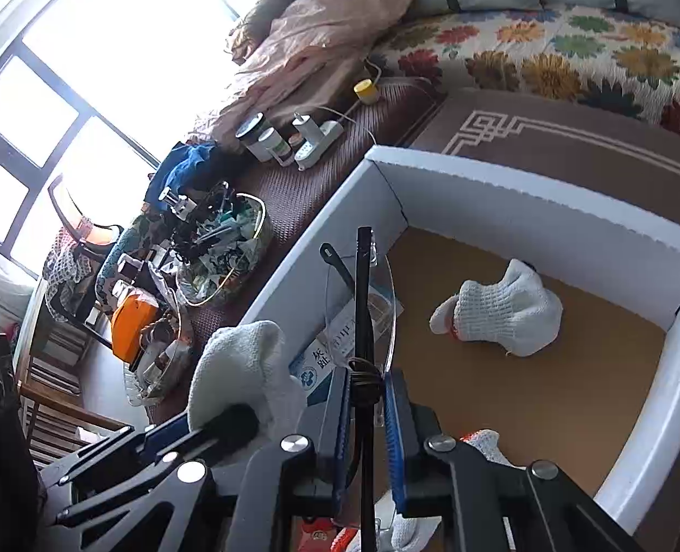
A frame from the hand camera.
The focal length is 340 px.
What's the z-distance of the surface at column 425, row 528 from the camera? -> Approx. 6.6 inches
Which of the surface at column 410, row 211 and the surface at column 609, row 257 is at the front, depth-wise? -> The surface at column 609, row 257
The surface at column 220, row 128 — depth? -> Approx. 32.7 inches
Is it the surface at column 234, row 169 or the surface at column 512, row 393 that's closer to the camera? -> The surface at column 512, row 393
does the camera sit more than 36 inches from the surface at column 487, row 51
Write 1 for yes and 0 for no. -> 0
